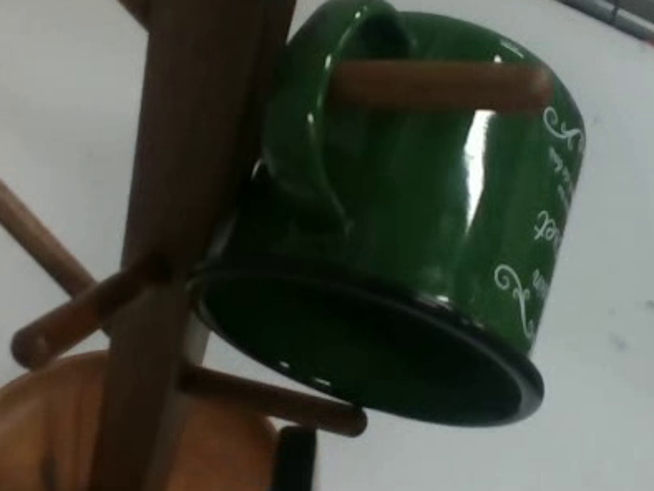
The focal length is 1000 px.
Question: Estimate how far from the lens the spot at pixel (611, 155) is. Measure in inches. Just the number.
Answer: 26.0

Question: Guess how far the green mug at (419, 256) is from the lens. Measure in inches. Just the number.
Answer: 8.7

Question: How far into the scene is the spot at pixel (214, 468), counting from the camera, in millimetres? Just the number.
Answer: 441

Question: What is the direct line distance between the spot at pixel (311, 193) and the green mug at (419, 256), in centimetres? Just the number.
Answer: 2.8

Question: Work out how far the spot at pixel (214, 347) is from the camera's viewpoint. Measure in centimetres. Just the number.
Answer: 49.9

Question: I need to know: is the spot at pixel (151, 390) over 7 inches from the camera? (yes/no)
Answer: yes

